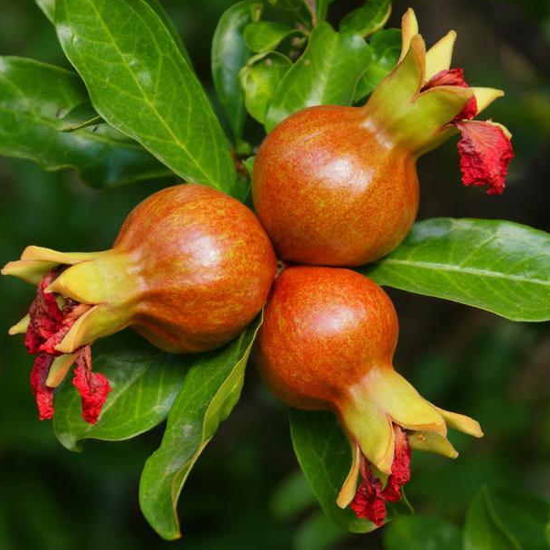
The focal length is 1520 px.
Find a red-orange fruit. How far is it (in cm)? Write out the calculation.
Position in the image: (351, 378)
Endpoints: (288, 268), (407, 479)
Apparent size = √((407 - 288)² + (479 - 268)²) = 242 px
Physical size ≈ 4.8 cm
Distance from the camera = focal length × physical size / apparent size = 1520 × 4.8 / 242 = 30.1 cm
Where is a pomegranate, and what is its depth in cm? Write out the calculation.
Position in the image: (144, 288)
Endpoints: (26, 346), (262, 230)
Apparent size = √((262 - 26)² + (346 - 230)²) = 263 px
Physical size ≈ 5.2 cm
Distance from the camera = focal length × physical size / apparent size = 1520 × 5.2 / 263 = 30.1 cm
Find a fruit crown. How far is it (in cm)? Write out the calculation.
Position in the image: (441, 110)
Endpoints: (402, 18), (504, 186)
Apparent size = √((504 - 402)² + (186 - 18)²) = 197 px
Physical size ≈ 4.0 cm
Distance from the camera = focal length × physical size / apparent size = 1520 × 4.0 / 197 = 30.9 cm
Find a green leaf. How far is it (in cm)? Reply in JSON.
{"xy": [501, 269], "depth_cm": 32.2}
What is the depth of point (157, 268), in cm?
30.2
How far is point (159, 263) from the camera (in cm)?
30.1
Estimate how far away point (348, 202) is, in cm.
30.6
